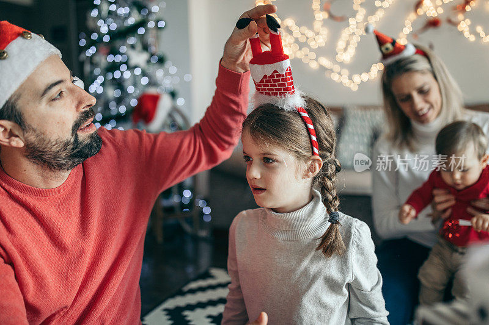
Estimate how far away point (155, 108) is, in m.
2.732
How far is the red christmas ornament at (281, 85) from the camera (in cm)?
77.5
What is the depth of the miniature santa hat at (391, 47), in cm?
87.4
